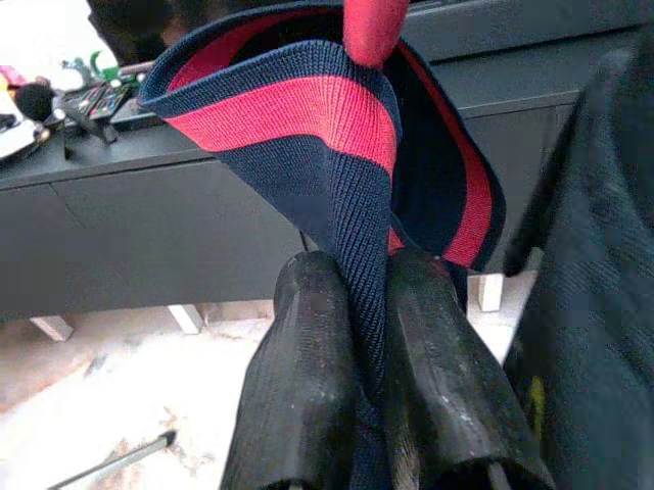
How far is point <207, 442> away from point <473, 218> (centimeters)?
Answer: Around 85.3 cm
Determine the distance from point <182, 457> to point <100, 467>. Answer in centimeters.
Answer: Around 14.3 cm
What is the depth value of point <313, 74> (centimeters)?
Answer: Around 7.6 cm
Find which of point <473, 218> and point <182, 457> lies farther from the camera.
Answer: Point <182, 457>
